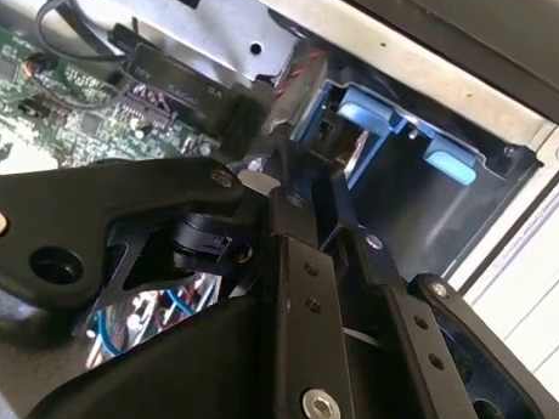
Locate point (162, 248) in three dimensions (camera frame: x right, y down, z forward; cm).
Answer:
(-2.6, 0.9, 10.8)

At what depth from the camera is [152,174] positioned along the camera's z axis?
0.102 meters

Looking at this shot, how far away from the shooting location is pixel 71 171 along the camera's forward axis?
0.090 m

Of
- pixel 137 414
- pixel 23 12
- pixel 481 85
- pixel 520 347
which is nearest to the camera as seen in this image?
pixel 137 414

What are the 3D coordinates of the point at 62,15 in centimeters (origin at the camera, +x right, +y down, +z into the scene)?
(-13.2, -11.9, 29.1)

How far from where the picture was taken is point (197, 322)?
0.266ft

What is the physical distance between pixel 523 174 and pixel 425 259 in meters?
0.057

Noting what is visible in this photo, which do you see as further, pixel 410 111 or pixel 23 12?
pixel 23 12

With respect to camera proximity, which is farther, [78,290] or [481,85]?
[481,85]

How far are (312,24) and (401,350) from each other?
8.7 centimetres

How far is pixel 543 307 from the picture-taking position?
34.4cm

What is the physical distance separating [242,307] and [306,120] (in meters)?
0.086

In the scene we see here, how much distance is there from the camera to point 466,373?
10.3cm

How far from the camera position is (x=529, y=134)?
135 mm

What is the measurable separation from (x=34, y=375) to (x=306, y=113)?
0.114m

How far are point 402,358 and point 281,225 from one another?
0.040m

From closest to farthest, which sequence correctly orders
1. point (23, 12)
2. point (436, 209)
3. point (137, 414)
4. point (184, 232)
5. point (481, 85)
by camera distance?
1. point (137, 414)
2. point (184, 232)
3. point (481, 85)
4. point (436, 209)
5. point (23, 12)

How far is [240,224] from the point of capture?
0.365ft

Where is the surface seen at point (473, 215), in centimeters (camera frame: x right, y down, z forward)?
(6.8, 0.2, 16.6)

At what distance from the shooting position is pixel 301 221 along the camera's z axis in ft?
0.381

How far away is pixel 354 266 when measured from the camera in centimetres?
11.4

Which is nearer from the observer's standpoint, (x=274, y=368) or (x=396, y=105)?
(x=274, y=368)
